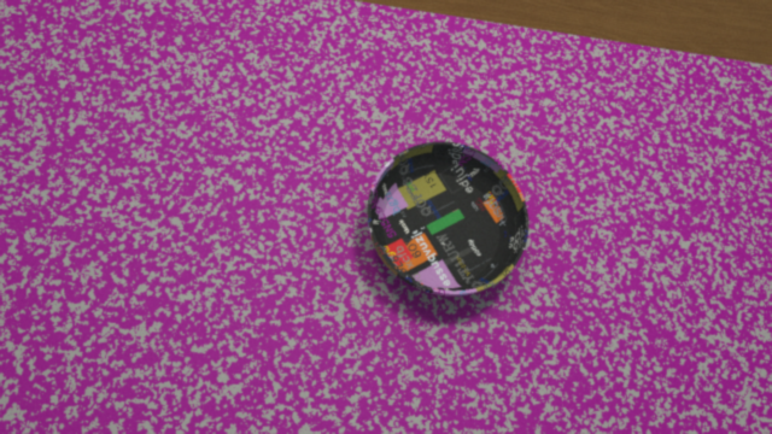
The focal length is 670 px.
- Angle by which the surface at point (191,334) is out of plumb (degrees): 90 degrees
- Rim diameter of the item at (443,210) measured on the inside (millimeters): 91 millimetres
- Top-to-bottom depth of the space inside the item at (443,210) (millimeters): 21 millimetres
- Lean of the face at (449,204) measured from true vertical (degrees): 90 degrees
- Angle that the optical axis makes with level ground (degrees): 67 degrees
